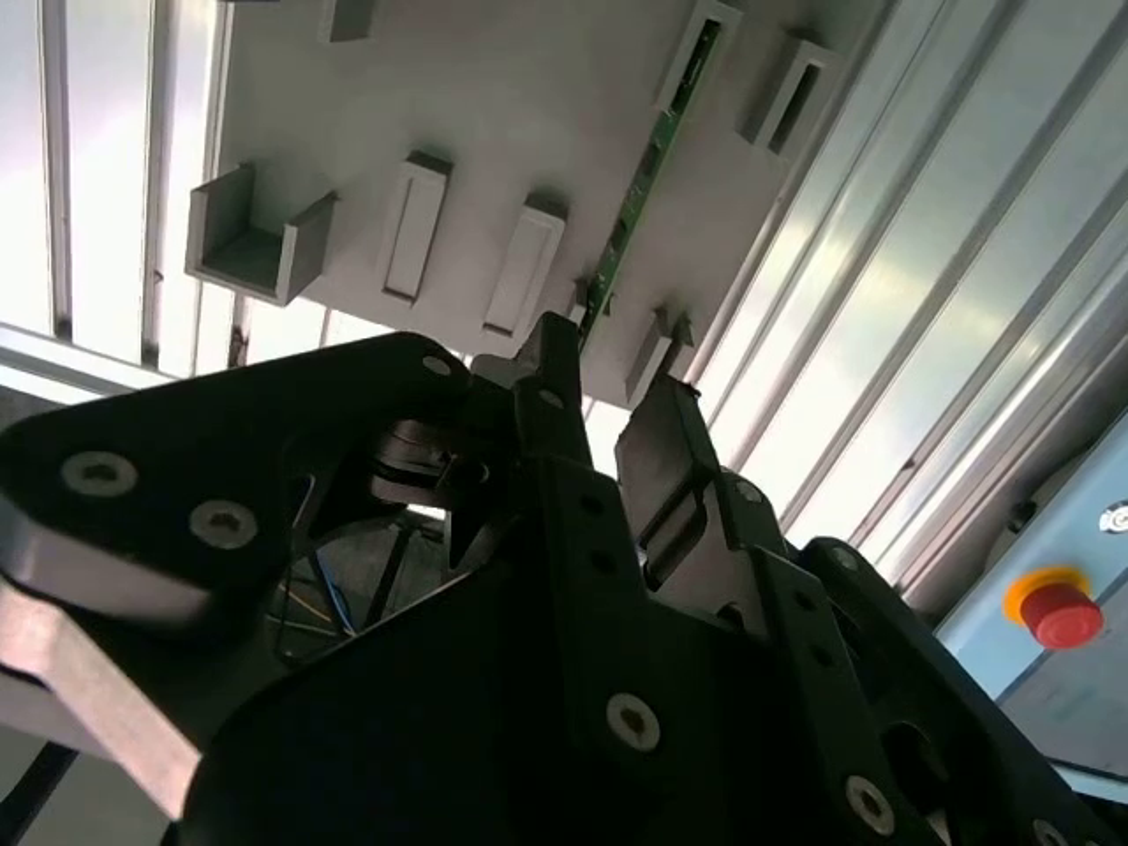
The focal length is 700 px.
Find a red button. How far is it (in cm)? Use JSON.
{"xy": [1063, 617], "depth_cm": 29.9}
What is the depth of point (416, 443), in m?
0.110
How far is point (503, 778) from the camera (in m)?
0.063
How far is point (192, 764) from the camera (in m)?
0.060
